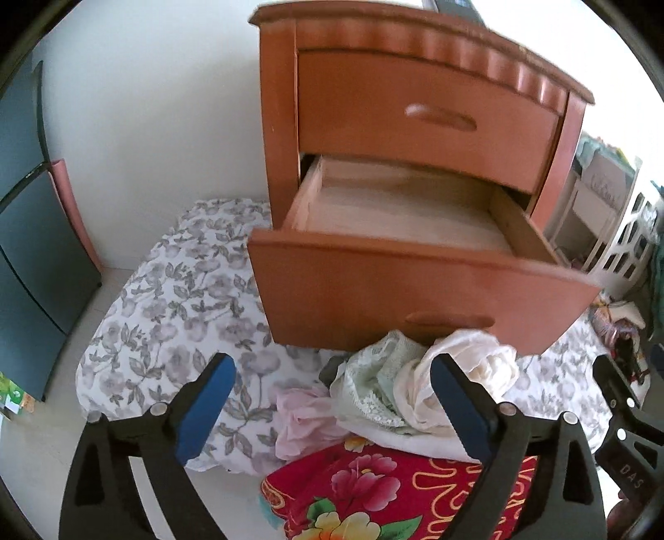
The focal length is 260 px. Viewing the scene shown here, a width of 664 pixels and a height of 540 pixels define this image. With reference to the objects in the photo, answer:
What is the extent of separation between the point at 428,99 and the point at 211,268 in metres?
0.517

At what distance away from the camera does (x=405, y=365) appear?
0.626ft

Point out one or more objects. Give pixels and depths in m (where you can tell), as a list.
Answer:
- orange wooden nightstand [427, 121]: 0.252 m
- dark green panel [29, 249]
- floral sheet [174, 299]: 0.460 m
- red flowered blanket [373, 490]: 0.142 m

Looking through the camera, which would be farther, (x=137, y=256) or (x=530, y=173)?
(x=137, y=256)

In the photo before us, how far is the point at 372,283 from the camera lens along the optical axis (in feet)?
0.614

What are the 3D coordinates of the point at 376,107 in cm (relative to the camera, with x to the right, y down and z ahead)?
(5.6, -21.6, 25.0)

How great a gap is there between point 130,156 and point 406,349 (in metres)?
1.100

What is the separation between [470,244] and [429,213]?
0.085m

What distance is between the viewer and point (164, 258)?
0.553 metres

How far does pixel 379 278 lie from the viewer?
7.19 inches

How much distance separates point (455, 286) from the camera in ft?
0.589

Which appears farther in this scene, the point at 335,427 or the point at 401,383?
the point at 335,427

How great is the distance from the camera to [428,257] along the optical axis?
0.164 metres

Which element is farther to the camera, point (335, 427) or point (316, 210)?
point (316, 210)

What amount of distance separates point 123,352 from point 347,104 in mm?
563

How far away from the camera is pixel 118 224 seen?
2.981 ft

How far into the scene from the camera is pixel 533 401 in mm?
296

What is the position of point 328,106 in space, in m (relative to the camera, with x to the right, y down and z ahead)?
(-0.002, -0.220, 0.256)
